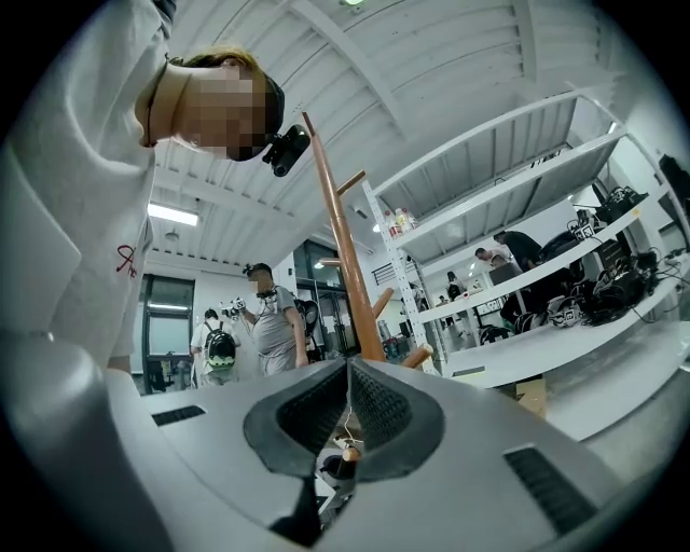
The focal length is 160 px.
Which is more close to camera, the spot at pixel x=347, y=184 or the spot at pixel x=404, y=221? Return JSON.
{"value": "spot at pixel x=347, y=184"}
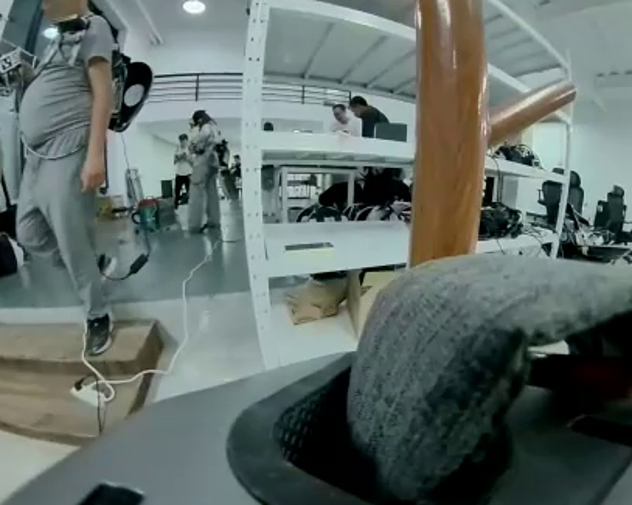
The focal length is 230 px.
Which is more close to camera, the spot at pixel x=359, y=188 or the spot at pixel x=506, y=184? Return JSON.
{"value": "spot at pixel x=506, y=184"}
